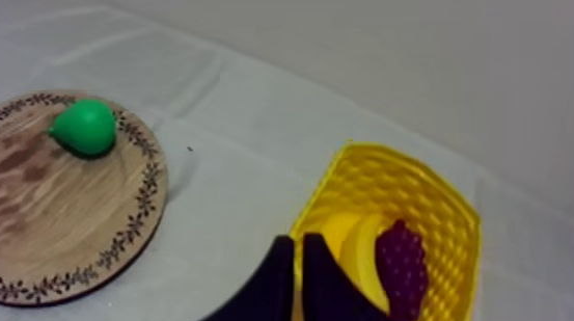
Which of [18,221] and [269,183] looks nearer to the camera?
[18,221]

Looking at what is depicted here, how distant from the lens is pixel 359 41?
60.7 centimetres

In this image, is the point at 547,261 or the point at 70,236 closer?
the point at 70,236

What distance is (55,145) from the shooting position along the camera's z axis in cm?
43.3

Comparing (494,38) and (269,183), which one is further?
(494,38)

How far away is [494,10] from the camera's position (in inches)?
20.15

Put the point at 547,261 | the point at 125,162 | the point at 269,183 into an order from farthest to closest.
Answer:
the point at 547,261, the point at 269,183, the point at 125,162

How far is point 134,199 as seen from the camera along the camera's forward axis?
0.41m

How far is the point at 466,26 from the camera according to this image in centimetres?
54.1

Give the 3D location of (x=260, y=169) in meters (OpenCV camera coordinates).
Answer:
(-0.033, 0.012, 0.503)

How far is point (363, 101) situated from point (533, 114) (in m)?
0.29

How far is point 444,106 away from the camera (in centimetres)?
61.7

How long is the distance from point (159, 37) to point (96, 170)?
0.31 metres

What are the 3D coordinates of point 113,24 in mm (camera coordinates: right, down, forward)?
(-310, -238, 640)

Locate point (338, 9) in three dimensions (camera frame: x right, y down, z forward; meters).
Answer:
(0.078, -0.234, 0.593)

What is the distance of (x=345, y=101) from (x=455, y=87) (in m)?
0.18

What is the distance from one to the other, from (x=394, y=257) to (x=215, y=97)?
33.5 cm

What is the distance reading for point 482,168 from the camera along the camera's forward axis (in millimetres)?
644

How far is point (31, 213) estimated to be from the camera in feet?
1.20

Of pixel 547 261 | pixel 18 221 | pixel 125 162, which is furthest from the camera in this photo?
pixel 547 261

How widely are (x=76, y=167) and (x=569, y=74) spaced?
2.338 ft

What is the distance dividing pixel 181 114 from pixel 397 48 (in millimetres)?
339

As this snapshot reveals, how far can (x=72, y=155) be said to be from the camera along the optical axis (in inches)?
16.96
